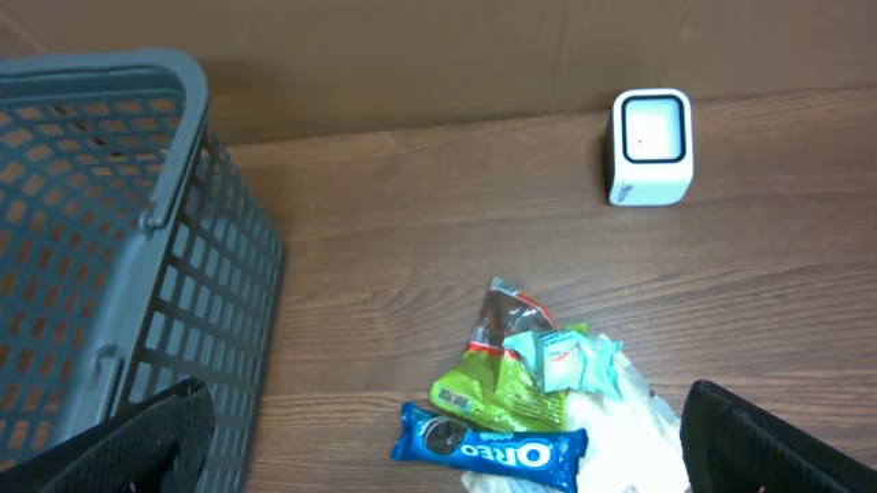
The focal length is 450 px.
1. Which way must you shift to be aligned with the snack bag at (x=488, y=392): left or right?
right
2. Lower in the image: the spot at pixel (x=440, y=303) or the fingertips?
the fingertips
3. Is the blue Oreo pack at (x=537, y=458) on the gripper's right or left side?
right
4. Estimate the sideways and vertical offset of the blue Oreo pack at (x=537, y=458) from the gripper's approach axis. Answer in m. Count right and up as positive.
(0.090, -0.280)
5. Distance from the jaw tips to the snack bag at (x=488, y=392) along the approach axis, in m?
0.278
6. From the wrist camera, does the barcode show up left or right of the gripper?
right
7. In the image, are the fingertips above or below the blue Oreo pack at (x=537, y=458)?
above
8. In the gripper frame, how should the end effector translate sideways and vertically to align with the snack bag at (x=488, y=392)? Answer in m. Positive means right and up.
(0.050, -0.266)
